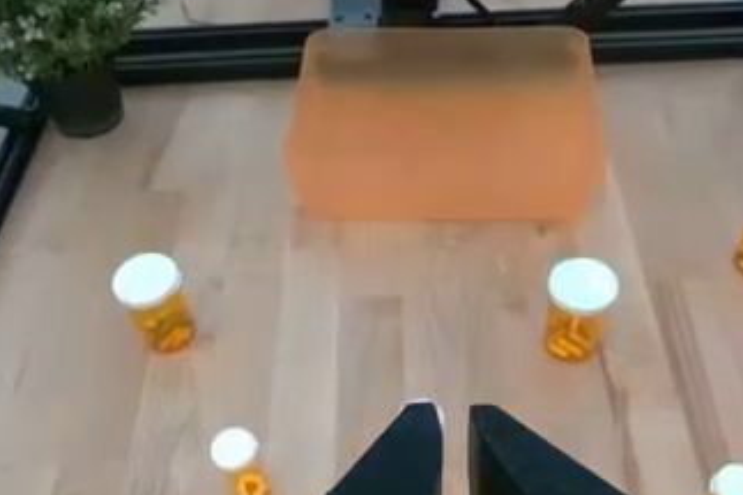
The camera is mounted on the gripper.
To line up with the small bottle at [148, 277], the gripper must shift left.
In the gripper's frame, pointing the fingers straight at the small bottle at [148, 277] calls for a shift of 18 cm left and 10 cm down.
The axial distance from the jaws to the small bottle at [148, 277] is 39 cm.
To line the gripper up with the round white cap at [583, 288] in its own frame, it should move 12 cm right and 10 cm down.
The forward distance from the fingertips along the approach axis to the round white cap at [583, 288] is 37 cm.
